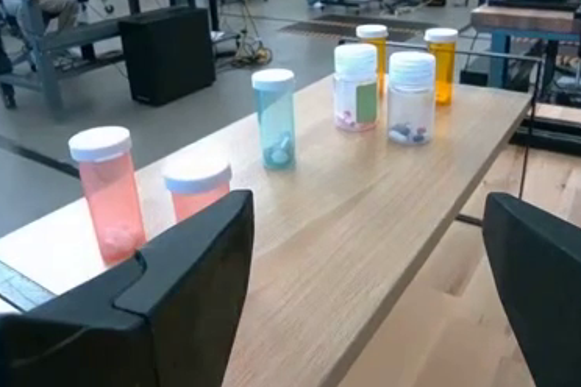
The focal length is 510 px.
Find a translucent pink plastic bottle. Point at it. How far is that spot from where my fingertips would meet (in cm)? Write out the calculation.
Where the fingertips would meet: at (379, 217), depth ≈ 11.0 cm
Translucent pink plastic bottle: at (196, 172), depth ≈ 21.0 cm
Ahead = object depth - fingertip depth = 21.0 - 11.0 = 10.0 cm
Right of the fingertips ≈ -6.7 cm
Down from the fingertips ≈ -0.1 cm
Distance = √(ahead² + right² + down²) = √(10.0² + (-6.7)² + (-0.1)²) = 12.0 cm
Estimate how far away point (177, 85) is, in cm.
338.4
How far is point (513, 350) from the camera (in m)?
0.370
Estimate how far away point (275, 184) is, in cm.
31.5
